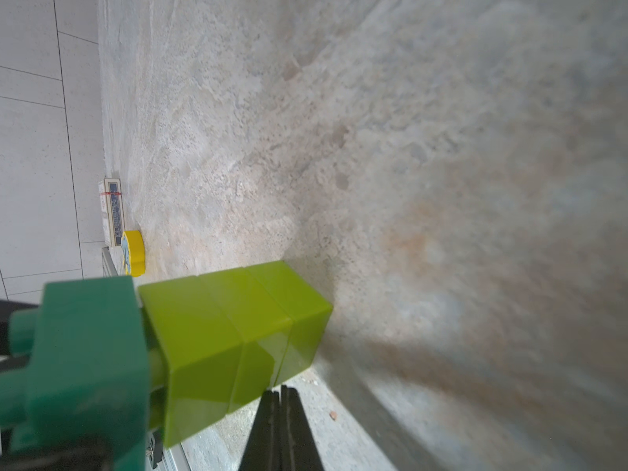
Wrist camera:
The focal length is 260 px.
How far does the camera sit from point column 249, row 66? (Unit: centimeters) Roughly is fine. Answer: 12 cm
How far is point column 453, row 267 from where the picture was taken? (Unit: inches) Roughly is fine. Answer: 3 in
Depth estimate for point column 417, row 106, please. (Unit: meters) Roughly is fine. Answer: 0.07 m
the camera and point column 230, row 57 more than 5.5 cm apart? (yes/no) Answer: yes
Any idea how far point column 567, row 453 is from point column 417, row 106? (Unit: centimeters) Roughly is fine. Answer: 8 cm
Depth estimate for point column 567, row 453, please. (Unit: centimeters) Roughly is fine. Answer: 6 cm
